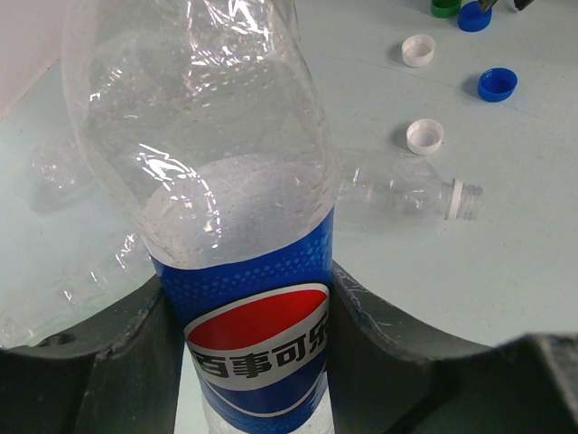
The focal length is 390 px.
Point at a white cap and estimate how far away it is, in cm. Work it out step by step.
Location: (424, 130)
Edge pixels: (406, 137), (442, 137)
Span in pixels = 442 - 406 = 36 px
Real span ≈ 3.1 cm
Distance from the camera = focal length * real span / span in pixels = 390 * 3.1 / 36 = 33.6 cm
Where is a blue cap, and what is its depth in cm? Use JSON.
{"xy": [498, 80], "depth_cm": 35.6}
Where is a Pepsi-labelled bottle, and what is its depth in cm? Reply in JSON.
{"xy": [240, 279], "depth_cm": 9.2}
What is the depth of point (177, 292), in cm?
9.8
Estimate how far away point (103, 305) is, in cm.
36.4
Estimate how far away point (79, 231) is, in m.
0.436
